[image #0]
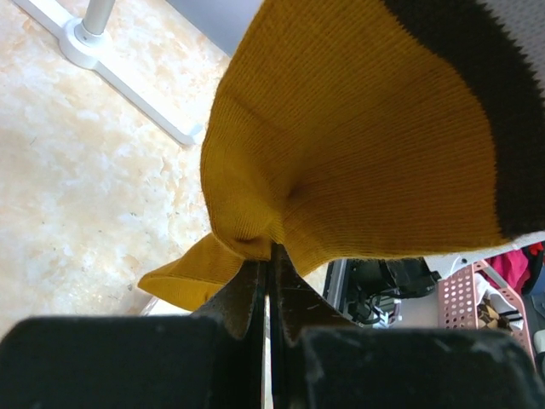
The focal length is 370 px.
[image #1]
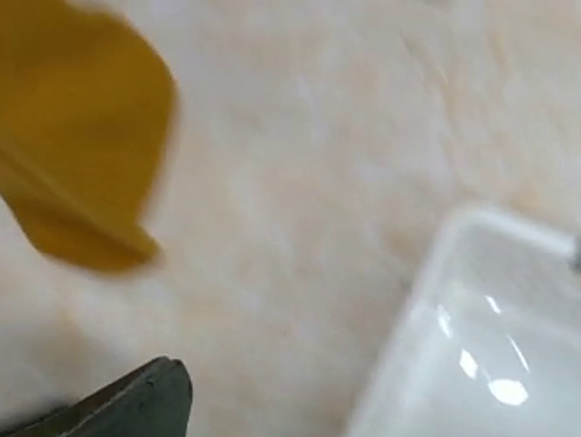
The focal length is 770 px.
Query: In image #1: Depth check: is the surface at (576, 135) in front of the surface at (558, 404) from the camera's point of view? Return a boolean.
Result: false
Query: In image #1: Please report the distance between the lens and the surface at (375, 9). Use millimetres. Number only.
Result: 535
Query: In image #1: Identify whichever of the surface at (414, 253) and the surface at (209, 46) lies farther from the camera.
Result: surface at (209, 46)
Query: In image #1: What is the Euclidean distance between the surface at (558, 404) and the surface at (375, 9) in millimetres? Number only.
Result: 292
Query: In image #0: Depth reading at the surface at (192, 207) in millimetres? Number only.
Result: 484
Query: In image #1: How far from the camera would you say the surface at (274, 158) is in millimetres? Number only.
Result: 502
